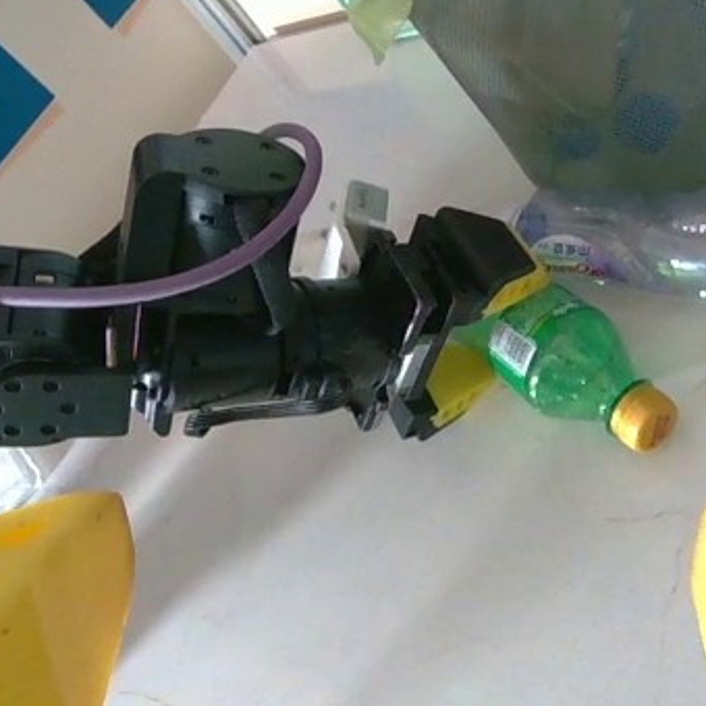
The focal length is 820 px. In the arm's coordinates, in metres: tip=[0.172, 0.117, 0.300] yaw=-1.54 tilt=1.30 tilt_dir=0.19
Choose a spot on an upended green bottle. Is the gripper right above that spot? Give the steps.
Upended green bottle: pixel (555, 347)
Where the gripper would land: below the picture
Error right in the picture ≈ -0.057 m
Error up in the picture ≈ 0.211 m
Picture right, in the arm's axes = (cos(yaw), sin(yaw)) = (cos(-1.54), sin(-1.54)) = (0.031, -1.000)
Picture up, in the arm's axes = (-sin(yaw), cos(yaw)) = (1.000, 0.031)
Move = error right × picture right + error up × picture up = -0.057 × (0.031, -1.000) + 0.211 × (1.000, 0.031) = (0.209, 0.064) m
Target = tip + move = (0.172, 0.117) + (0.209, 0.064) = (0.381, 0.181) m
Distance to move = √(0.209² + 0.064²) = 0.219 m
Lined up (within 0.02 m)? 0.219 ≥ 0.02, so no
